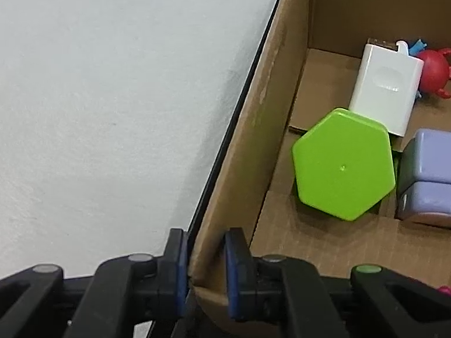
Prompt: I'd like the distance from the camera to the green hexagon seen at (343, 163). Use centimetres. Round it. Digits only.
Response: 18

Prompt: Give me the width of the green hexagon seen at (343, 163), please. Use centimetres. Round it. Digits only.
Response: 5

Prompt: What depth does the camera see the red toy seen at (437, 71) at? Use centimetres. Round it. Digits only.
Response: 23

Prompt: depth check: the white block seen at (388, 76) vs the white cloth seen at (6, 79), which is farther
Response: white cloth

